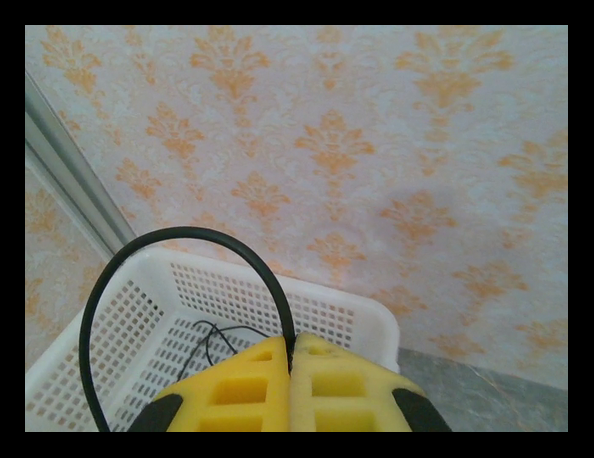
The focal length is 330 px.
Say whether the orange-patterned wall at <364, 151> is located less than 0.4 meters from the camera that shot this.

Yep.

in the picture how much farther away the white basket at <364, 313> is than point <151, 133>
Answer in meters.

0.052 meters.

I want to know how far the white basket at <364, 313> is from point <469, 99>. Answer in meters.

0.233 meters.

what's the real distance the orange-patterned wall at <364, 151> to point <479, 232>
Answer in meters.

0.113 meters.

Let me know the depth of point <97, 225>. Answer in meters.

0.403 meters.

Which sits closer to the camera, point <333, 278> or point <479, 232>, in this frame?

Point <479, 232>.

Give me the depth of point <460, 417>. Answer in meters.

0.362 meters.

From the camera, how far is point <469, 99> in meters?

0.197 meters.

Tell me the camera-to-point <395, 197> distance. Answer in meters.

0.266 meters.

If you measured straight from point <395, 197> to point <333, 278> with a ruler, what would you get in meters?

0.137 meters.

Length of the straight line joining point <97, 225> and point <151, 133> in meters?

0.168 meters.

